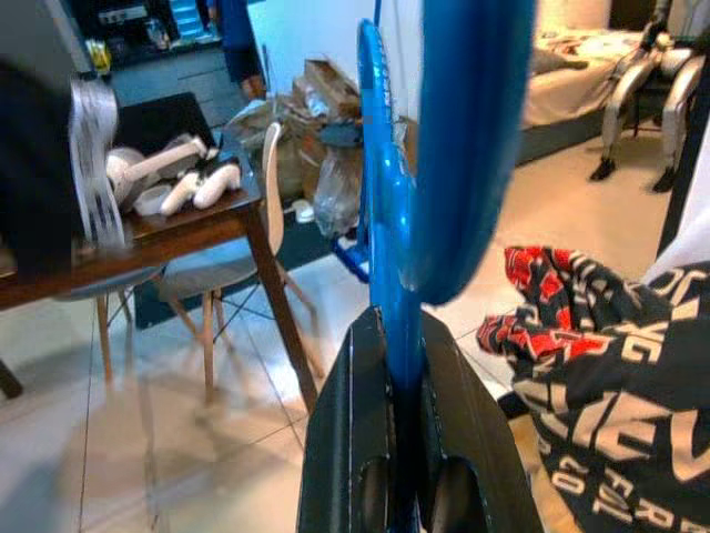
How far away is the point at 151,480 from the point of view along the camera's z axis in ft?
3.686

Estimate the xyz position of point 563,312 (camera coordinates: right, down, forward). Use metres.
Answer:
(0.198, 0.052, 0.429)

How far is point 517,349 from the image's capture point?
404mm

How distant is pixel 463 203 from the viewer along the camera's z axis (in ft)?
0.191

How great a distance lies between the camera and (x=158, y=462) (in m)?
1.164

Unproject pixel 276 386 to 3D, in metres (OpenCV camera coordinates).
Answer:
(-0.229, 0.372, 1.305)

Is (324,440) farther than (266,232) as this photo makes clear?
No

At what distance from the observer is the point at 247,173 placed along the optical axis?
0.936 metres

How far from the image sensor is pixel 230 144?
112.9 cm

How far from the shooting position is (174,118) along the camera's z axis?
98.4 cm

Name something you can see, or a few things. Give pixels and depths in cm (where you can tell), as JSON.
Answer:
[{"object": "hanger", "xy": [383, 222]}, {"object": "desk", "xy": [176, 227], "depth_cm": 77.0}]

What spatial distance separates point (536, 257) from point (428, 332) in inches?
16.45

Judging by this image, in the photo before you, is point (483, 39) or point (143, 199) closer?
point (483, 39)

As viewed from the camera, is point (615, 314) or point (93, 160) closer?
point (615, 314)

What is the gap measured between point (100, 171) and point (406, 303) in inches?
29.30

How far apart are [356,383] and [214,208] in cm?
79.8

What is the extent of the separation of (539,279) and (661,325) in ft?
0.429

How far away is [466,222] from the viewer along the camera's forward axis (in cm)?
5.9
